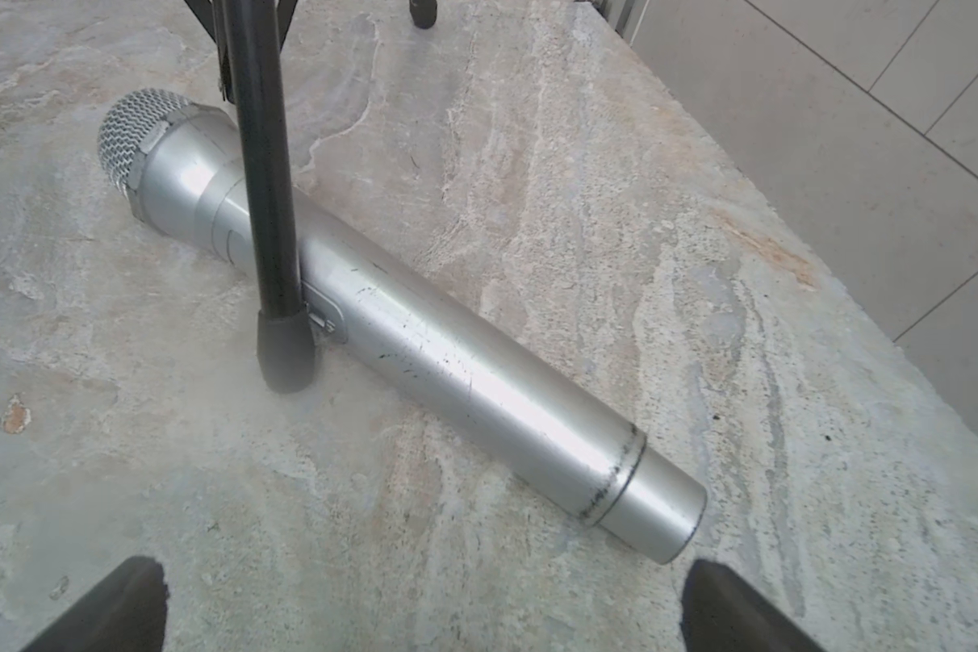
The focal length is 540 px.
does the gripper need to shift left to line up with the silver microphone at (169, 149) yes
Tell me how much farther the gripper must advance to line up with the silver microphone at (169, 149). About 4.8 inches along the axis.
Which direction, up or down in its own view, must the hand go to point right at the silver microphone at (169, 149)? Up, in the image.
